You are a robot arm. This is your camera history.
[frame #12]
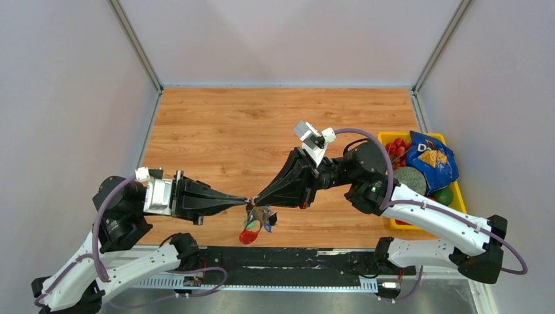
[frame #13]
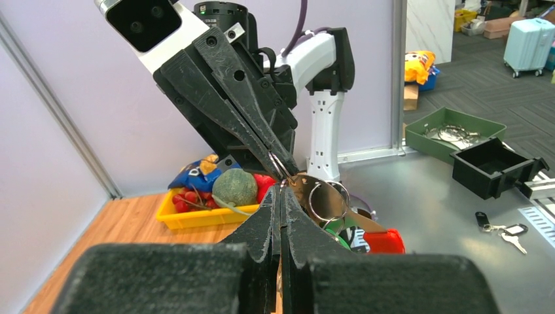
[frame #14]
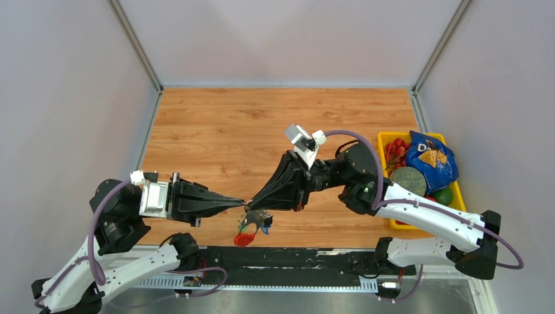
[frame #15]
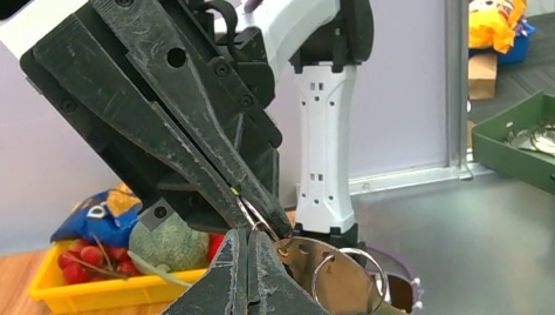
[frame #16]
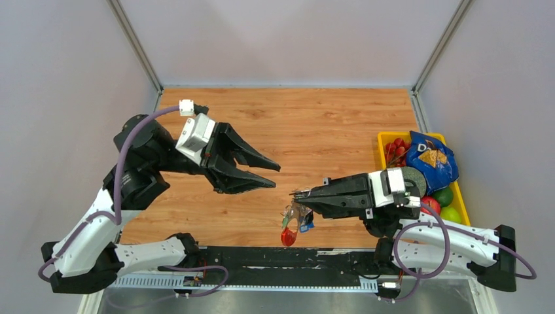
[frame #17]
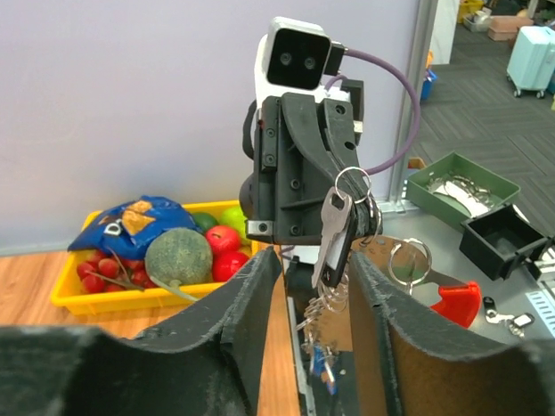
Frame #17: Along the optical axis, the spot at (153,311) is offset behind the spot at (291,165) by 19.5 in.
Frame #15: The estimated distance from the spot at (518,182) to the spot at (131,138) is 32.3 in.
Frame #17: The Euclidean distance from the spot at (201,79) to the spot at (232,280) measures 27.1 in.
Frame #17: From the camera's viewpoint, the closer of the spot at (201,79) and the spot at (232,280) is the spot at (232,280).
